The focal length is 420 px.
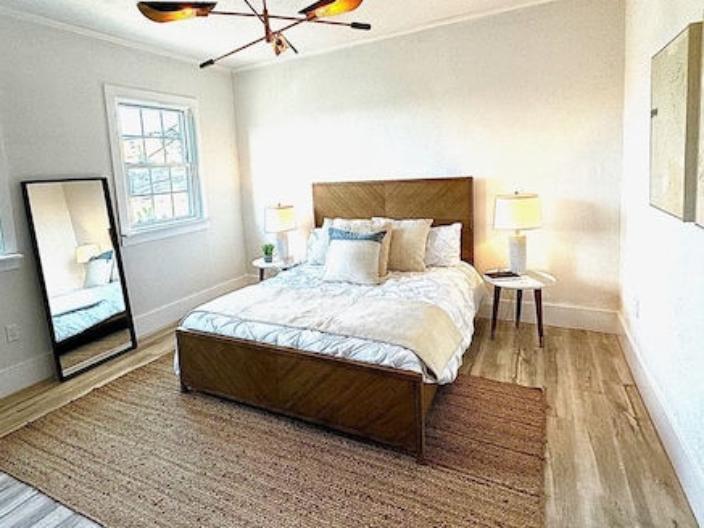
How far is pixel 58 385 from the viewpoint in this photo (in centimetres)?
283

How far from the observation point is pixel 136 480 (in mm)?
1981

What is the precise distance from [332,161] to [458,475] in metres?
3.00

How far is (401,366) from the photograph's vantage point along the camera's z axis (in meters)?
2.08

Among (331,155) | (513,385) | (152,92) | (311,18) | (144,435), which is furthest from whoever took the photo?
(331,155)

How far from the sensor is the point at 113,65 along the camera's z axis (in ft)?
10.4

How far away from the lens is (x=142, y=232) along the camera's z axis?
3548 millimetres

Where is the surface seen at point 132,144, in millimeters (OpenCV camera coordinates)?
(-1992, -1090, 3496)

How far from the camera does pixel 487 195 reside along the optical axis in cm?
369

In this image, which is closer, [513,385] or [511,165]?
[513,385]

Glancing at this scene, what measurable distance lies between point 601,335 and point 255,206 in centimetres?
348

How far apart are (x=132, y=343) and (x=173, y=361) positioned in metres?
0.50

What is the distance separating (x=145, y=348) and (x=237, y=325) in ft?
4.82

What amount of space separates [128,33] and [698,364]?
408 cm

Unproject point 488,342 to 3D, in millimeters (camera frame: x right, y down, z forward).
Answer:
(1022, 574, 3451)

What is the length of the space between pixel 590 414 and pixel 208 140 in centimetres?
389

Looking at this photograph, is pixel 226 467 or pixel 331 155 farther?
pixel 331 155

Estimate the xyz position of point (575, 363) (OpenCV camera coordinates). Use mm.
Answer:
(1465, 634, 3080)

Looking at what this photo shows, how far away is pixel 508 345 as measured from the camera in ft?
11.1

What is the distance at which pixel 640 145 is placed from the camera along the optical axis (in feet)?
8.90

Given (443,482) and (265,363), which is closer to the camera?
(443,482)

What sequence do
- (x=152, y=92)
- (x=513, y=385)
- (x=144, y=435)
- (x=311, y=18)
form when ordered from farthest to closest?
(x=152, y=92) → (x=513, y=385) → (x=144, y=435) → (x=311, y=18)

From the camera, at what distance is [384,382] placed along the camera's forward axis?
6.88ft
